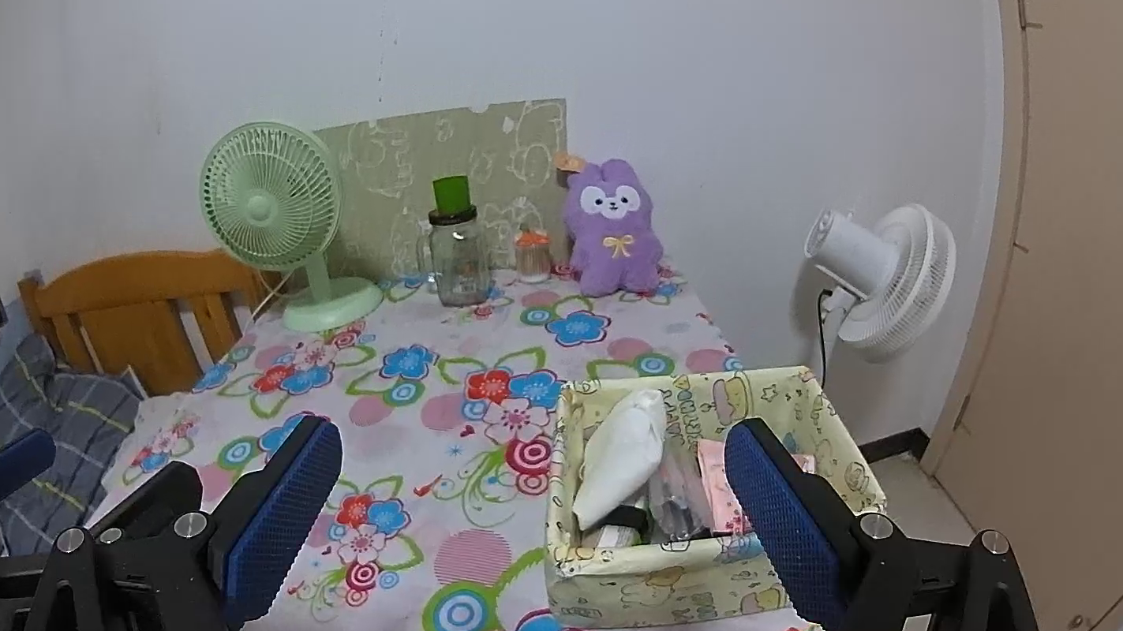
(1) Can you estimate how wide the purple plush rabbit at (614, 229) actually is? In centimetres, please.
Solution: Maybe 12.5 centimetres.
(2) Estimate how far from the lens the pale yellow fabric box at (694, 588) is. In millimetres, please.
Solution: Somewhere near 220 millimetres.
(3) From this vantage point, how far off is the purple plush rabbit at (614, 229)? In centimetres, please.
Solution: The purple plush rabbit at (614, 229) sits about 70.1 centimetres away.
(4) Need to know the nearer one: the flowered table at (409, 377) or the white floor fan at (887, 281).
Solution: It looks like the flowered table is nearer.
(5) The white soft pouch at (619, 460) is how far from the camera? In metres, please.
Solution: It's about 0.275 metres away.
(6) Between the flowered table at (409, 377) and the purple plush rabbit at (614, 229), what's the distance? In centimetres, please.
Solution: The distance is about 35.6 centimetres.
